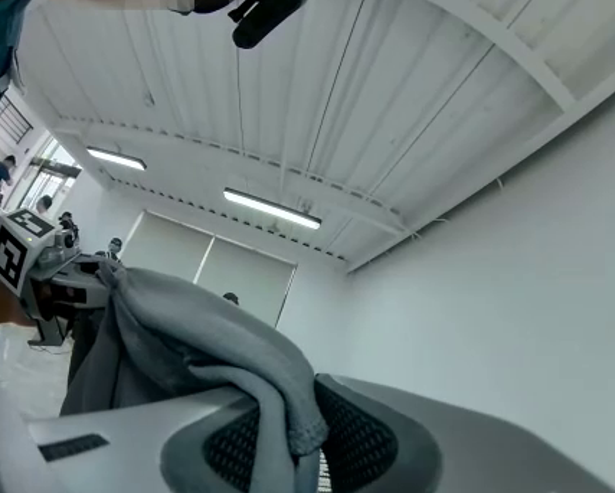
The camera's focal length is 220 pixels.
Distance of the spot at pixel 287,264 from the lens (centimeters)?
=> About 412.0 cm.
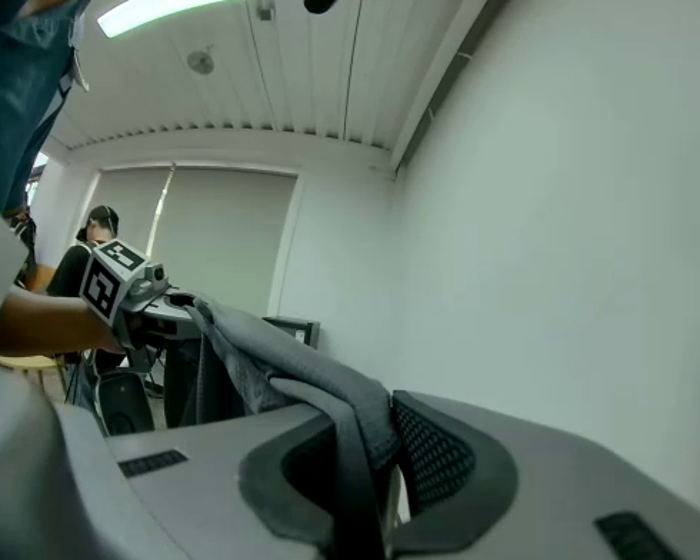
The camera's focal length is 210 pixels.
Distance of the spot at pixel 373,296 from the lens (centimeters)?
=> About 200.1 cm.
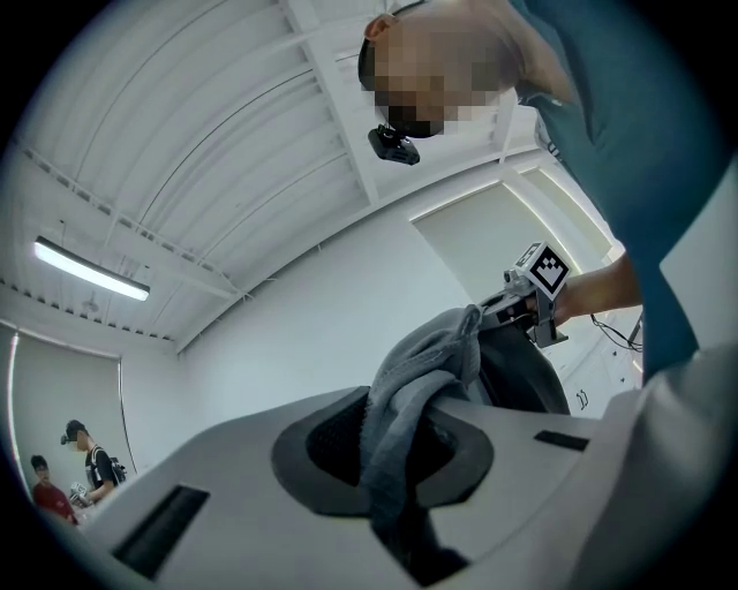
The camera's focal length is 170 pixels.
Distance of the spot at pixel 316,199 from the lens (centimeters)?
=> About 156.1 cm.
